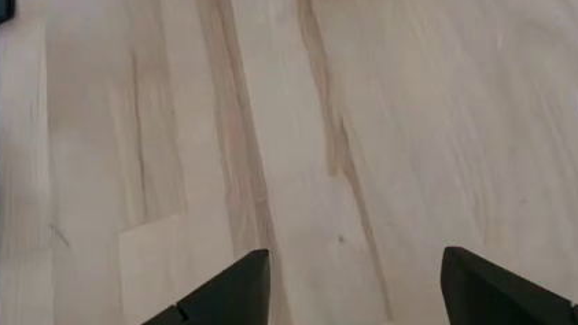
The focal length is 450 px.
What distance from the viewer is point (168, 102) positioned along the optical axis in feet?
0.885

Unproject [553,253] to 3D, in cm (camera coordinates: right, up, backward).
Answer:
(11.2, -3.8, -17.9)

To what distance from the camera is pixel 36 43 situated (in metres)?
0.325

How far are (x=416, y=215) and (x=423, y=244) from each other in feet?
0.045

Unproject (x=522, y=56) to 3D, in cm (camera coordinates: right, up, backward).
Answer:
(11.1, 5.0, -20.8)

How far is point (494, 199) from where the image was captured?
0.193m

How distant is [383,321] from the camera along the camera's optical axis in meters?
0.194

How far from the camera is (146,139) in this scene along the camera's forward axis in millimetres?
267

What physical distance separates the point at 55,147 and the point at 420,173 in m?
0.226

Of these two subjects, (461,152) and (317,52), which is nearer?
(461,152)

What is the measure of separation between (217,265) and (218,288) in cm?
15.4

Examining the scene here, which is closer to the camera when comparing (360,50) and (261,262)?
(261,262)

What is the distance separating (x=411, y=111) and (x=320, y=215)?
0.068 meters

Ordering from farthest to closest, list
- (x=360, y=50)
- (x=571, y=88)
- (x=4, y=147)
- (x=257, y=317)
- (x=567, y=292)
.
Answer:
(x=4, y=147)
(x=360, y=50)
(x=571, y=88)
(x=567, y=292)
(x=257, y=317)

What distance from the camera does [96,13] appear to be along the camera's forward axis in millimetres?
313

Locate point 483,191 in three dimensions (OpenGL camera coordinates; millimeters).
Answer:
(88, -13, -196)

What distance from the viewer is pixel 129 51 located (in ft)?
0.959

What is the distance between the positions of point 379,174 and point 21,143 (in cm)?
23.7

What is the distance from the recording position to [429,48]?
22.4 cm

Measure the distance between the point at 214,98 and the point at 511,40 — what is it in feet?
0.519

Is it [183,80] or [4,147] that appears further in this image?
[4,147]

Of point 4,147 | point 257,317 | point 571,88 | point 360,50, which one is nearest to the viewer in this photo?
point 257,317

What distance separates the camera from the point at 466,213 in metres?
0.195
